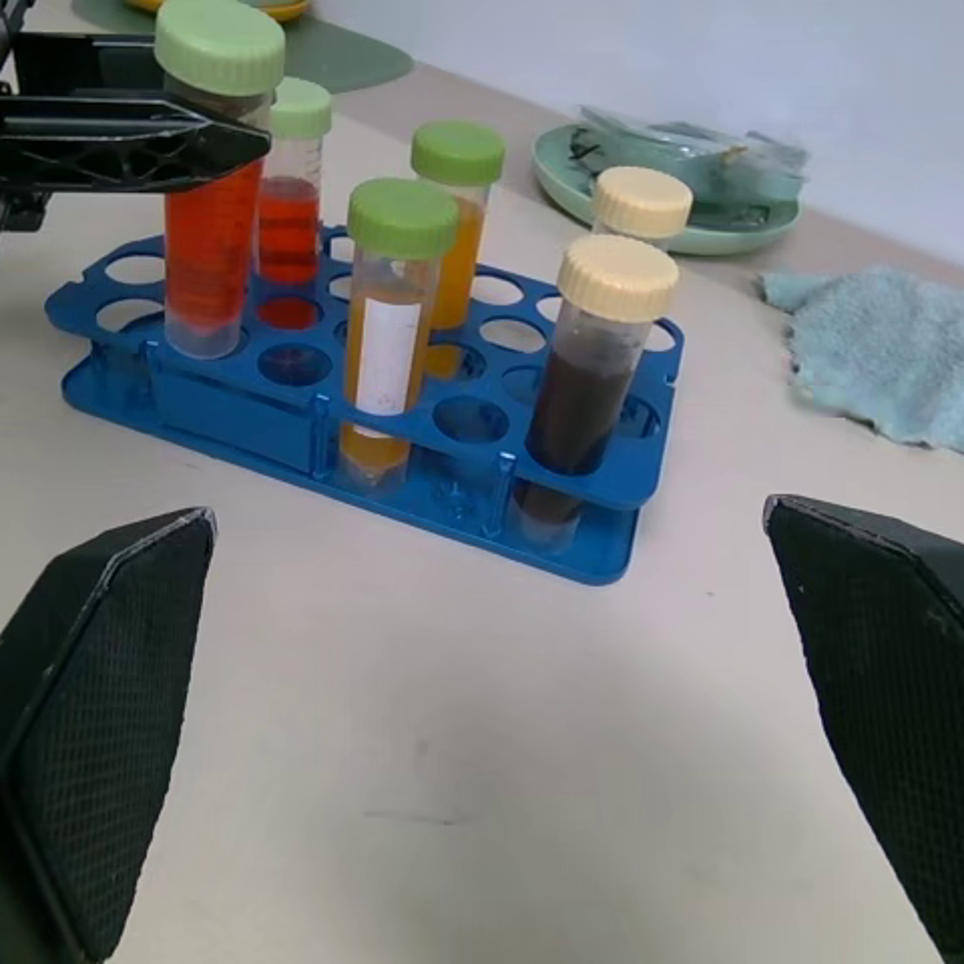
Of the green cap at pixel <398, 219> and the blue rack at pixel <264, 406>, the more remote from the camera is the blue rack.
